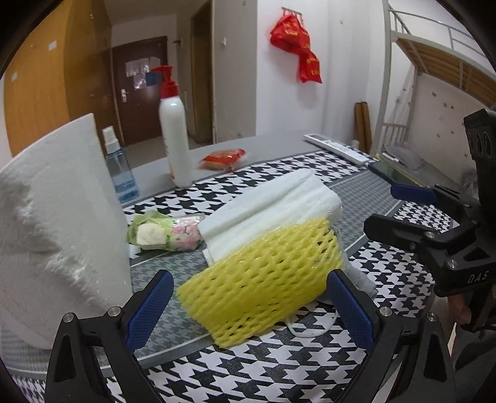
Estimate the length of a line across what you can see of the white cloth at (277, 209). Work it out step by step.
Actual size ≈ 11.8 cm
Opposite edges: (202, 236), (332, 190)
Size in the image = √((332 - 202)² + (236 - 190)²) = 138 px
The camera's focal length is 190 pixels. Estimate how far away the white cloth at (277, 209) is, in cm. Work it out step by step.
Distance from the camera = focal length · actual size / size in the image = 190 · 11.8 / 138 = 16.2 cm
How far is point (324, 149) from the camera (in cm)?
45.4
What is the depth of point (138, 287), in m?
0.162
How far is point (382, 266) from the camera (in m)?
0.178
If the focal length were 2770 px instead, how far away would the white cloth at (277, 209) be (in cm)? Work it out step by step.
Distance from the camera = focal length · actual size / size in the image = 2770 · 11.8 / 138 = 236.9 cm
